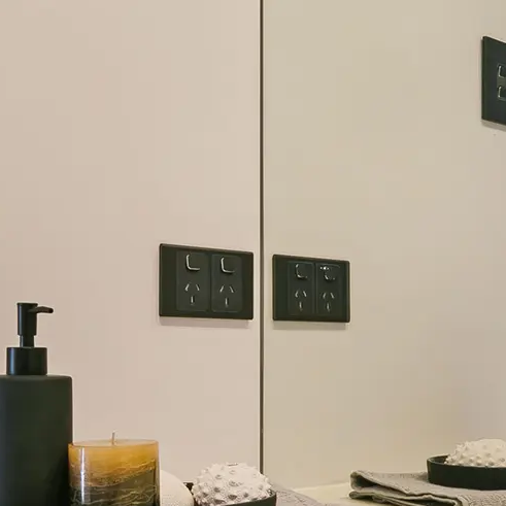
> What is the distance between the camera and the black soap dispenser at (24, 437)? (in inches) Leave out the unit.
43.3
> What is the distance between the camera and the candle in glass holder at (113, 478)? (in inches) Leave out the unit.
43.6
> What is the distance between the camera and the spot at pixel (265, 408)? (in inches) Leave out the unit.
62.4
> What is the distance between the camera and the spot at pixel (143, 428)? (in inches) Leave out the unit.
56.5
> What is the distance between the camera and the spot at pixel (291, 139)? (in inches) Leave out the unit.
64.7
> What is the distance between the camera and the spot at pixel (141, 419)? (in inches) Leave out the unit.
56.5
